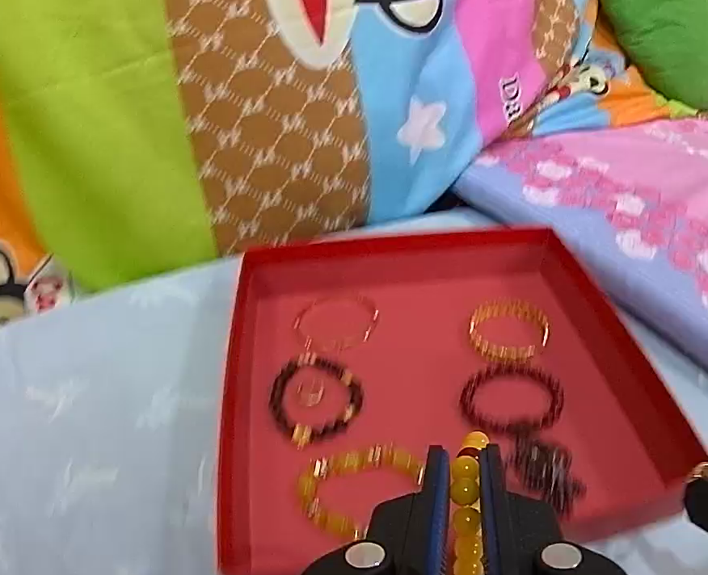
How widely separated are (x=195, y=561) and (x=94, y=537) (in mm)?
70

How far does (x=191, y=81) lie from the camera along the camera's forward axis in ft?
1.10

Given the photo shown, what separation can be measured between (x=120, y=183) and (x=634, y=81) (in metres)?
0.70

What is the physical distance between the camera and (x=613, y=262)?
13.71 inches

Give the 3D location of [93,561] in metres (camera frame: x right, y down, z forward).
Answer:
(-0.157, 0.145, 0.222)

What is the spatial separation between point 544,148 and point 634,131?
7.27 inches

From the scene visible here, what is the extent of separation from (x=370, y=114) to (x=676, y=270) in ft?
0.92

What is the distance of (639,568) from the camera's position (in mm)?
193

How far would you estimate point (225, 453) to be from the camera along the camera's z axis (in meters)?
0.23

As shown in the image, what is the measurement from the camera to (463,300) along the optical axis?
37.4 centimetres

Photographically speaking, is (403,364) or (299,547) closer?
(299,547)

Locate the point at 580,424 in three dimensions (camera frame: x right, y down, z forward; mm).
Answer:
(137, 84, 273)

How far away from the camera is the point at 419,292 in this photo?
1.254 feet

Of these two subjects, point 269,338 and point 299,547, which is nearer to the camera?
point 299,547

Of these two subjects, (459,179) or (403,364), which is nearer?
(403,364)

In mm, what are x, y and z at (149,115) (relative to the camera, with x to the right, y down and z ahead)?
(-158, -129, 337)

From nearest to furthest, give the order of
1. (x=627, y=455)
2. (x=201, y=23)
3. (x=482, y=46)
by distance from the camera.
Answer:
(x=627, y=455)
(x=201, y=23)
(x=482, y=46)

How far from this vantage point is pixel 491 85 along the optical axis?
46.7cm

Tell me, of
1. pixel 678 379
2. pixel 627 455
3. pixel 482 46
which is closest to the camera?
pixel 627 455

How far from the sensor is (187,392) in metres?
0.32

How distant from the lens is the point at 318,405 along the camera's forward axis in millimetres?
302

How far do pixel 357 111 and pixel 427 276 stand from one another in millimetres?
148

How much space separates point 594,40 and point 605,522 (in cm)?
74.5
